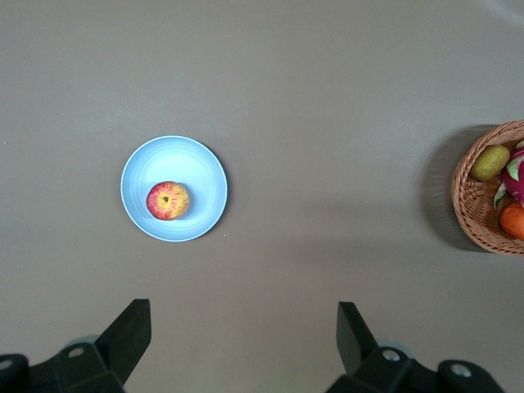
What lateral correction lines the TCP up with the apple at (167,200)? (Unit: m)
0.160m to the left
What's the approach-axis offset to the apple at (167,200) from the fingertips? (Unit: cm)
about 39.4cm
